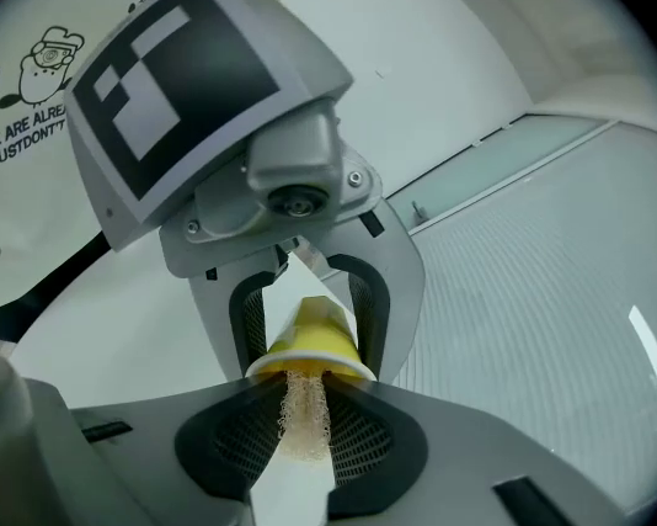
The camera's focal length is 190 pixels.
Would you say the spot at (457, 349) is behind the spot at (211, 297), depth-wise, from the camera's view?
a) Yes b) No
a)
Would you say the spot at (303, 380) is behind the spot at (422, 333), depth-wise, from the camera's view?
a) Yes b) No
b)
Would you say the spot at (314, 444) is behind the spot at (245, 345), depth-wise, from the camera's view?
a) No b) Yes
a)
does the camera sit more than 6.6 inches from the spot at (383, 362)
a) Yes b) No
b)
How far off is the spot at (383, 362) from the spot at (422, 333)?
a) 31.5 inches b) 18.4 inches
b)
